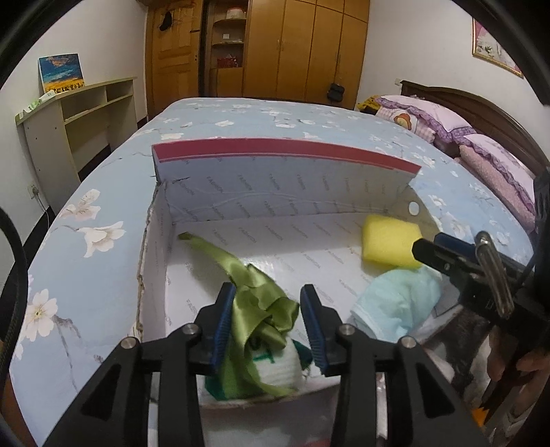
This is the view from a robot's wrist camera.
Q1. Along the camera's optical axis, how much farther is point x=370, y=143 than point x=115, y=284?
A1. roughly 17.2 inches

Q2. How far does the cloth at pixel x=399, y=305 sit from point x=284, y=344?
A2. roughly 4.2 inches

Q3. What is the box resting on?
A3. It is on a bed with a light blue floral cover.

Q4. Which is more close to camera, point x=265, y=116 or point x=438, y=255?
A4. point x=438, y=255

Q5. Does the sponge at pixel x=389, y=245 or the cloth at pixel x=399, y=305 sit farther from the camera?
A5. the sponge

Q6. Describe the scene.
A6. An open white box with a red edge sits on a bed in a bedroom, holding a green cloth, a yellow sponge and a pale teal cloth. Black gripper parts are in the foreground. Wooden wardrobe doors and a pale shelf unit stand in the background.

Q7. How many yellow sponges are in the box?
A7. There is one yellow sponge in the box.

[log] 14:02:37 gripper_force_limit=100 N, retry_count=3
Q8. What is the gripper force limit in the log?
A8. The gripper force limit is 100 N.

